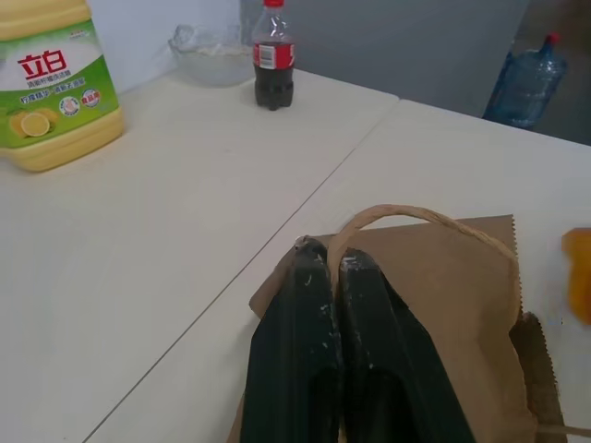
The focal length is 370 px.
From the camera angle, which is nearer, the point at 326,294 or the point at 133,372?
the point at 326,294

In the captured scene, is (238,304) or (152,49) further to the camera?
(152,49)

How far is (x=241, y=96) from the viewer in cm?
60.2

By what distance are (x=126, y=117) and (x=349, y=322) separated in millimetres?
572

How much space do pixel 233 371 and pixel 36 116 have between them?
1.158 ft

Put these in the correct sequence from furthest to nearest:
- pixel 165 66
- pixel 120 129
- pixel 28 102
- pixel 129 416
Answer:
pixel 165 66 → pixel 120 129 → pixel 28 102 → pixel 129 416

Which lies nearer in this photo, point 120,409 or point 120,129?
point 120,409

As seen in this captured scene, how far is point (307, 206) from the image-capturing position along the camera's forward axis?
0.404m

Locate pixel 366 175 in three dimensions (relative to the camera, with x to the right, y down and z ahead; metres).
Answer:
(0.086, -0.058, 0.447)

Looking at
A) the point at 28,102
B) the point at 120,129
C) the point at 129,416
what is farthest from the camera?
the point at 120,129

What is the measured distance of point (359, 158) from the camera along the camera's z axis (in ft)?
1.558

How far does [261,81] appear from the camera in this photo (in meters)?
0.535

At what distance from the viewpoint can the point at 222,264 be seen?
340 mm

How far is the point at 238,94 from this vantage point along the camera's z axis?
60.5 cm

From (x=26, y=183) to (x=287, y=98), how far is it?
362mm

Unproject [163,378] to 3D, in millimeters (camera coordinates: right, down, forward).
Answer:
(-95, 112, 262)

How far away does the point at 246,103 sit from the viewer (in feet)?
1.916

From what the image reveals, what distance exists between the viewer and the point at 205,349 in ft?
0.917

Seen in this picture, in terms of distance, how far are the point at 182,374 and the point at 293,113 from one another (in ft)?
1.355

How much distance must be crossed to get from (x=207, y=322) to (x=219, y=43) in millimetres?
598

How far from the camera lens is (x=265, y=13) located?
1.585 feet

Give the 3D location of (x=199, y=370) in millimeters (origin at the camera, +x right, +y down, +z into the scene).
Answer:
(-71, 108, 267)

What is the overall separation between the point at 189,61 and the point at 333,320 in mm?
622
